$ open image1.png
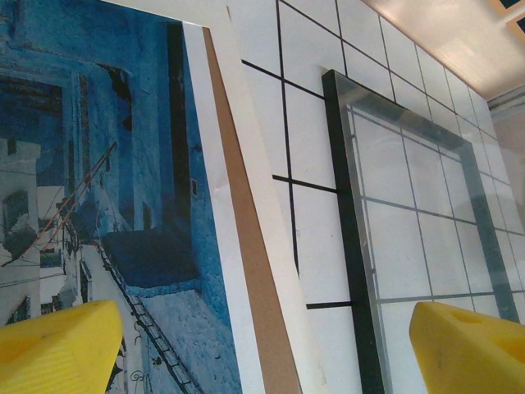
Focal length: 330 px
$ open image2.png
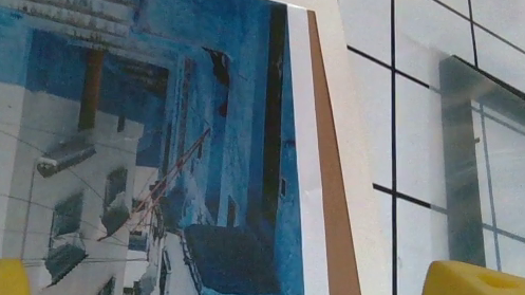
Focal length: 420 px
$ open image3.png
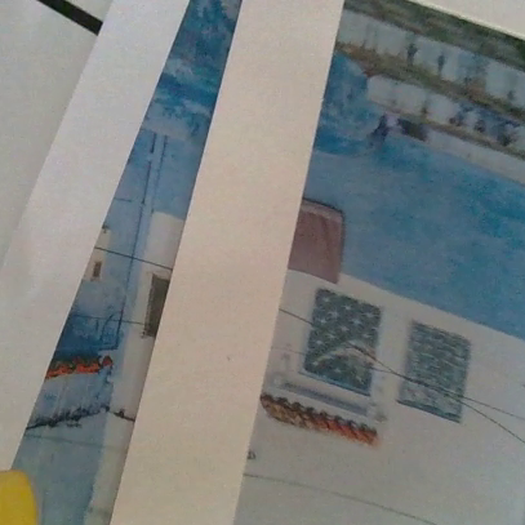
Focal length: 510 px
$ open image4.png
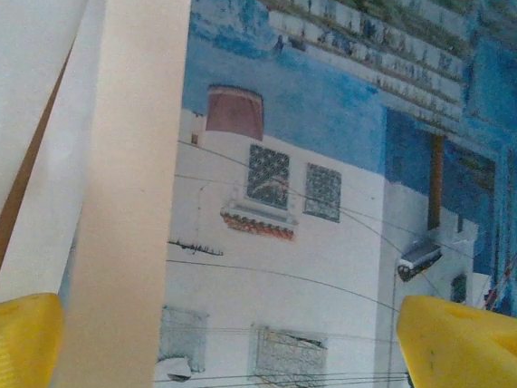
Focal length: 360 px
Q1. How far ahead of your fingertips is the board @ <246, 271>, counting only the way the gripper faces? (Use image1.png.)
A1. 4.2 inches

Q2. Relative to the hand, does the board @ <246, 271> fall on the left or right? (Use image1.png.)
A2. left

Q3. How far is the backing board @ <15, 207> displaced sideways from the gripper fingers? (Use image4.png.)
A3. 2.5 inches left

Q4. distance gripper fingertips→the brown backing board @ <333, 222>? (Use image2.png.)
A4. 6.6 inches

